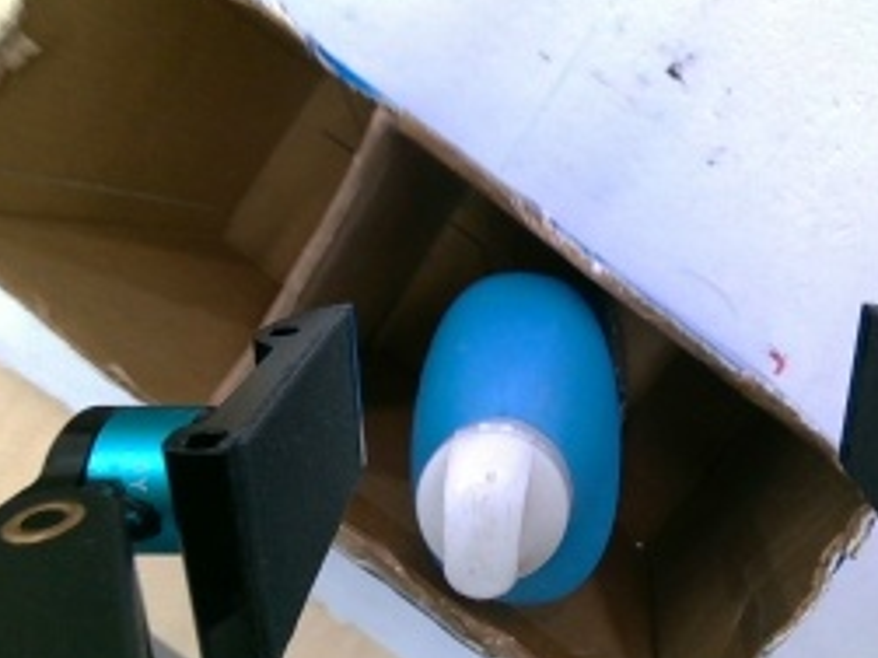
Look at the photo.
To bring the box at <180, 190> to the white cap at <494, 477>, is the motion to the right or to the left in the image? Right.
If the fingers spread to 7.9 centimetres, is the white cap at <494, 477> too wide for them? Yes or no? No.
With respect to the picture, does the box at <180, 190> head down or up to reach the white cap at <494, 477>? Down.
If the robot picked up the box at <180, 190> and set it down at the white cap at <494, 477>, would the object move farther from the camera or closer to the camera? Closer.
